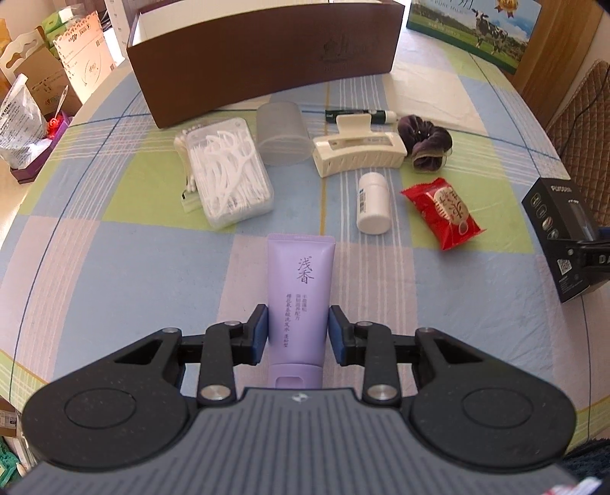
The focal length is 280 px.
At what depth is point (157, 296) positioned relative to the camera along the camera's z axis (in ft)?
0.665

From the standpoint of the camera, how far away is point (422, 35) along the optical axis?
1.530ft

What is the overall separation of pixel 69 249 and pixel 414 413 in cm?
31.3

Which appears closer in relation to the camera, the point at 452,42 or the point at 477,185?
the point at 477,185

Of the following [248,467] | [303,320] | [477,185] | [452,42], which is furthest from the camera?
[452,42]

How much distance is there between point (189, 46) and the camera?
22.6 cm

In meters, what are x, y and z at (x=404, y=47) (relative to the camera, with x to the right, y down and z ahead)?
(0.198, -0.368, 0.418)

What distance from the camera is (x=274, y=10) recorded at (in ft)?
0.740

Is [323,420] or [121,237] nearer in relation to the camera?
[323,420]

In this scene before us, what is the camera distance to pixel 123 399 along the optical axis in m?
0.050

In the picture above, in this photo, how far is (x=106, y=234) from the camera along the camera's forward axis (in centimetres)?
23.0

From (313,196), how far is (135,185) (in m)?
0.186

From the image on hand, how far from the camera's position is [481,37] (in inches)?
15.54

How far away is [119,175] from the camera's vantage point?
0.877ft

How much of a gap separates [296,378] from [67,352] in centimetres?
20.6

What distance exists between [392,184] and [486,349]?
173 millimetres

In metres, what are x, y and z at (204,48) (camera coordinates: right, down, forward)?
(-0.100, -0.203, 0.236)

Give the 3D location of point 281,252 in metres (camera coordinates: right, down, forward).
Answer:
(-0.009, 0.006, 0.151)

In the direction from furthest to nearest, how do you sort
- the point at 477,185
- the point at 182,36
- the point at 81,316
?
the point at 477,185 → the point at 182,36 → the point at 81,316

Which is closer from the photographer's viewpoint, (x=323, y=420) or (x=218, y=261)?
(x=323, y=420)

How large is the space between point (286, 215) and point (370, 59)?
0.895 feet

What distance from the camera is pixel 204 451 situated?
0.041 meters

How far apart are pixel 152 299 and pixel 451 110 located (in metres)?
0.418
